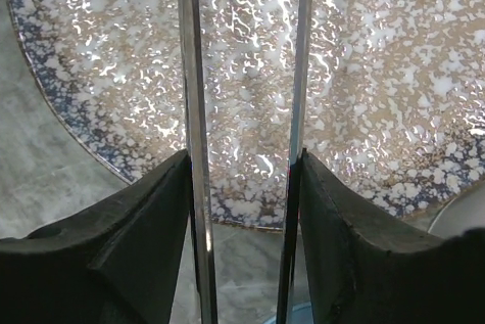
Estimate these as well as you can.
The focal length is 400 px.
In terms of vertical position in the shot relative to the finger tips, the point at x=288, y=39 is further up.
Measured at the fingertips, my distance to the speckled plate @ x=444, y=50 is 11.0 cm.
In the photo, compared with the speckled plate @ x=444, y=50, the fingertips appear lower.
